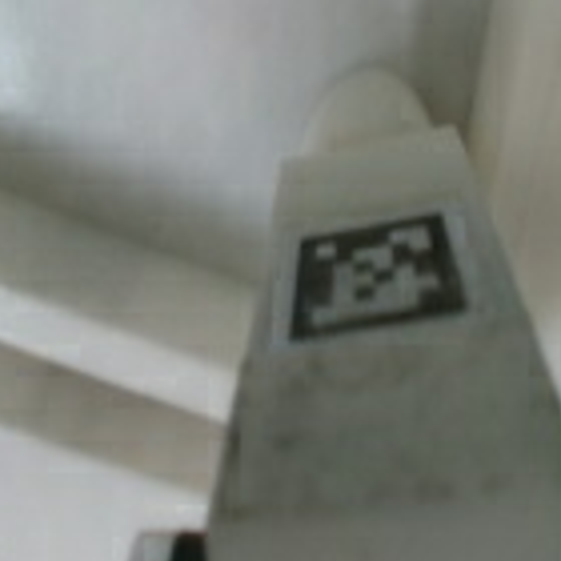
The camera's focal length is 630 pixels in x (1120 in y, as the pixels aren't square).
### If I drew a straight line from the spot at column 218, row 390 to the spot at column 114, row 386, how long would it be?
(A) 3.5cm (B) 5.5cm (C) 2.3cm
(C)

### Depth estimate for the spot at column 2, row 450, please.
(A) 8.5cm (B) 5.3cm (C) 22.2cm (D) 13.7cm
(D)

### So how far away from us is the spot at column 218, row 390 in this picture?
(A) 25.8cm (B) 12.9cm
(B)

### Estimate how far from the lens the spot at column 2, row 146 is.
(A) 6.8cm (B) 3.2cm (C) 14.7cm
(C)

